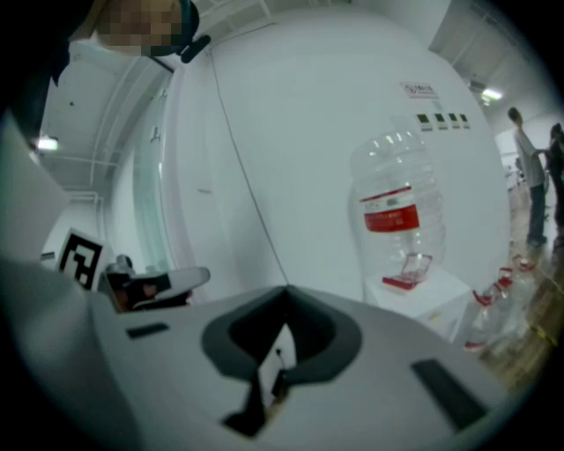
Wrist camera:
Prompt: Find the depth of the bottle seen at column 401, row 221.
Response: 26.6 centimeters

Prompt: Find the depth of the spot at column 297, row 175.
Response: 55.7 centimeters

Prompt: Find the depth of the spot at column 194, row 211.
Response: 54.2 centimeters

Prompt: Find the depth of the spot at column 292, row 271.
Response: 59.7 centimeters

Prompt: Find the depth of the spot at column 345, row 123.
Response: 47.6 centimeters

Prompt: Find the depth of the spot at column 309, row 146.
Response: 53.1 centimeters

